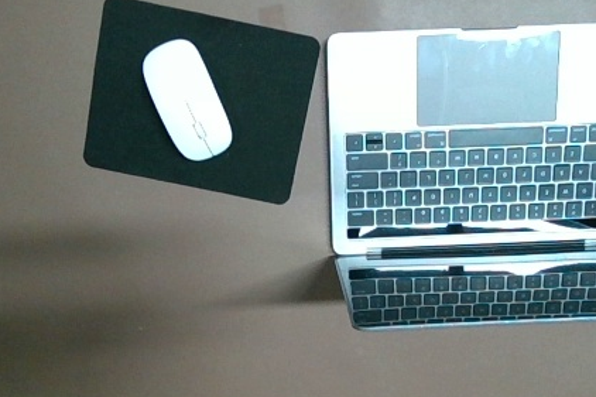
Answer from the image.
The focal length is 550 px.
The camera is 54.2 cm above the table.
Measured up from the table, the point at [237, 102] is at 0.0 cm.
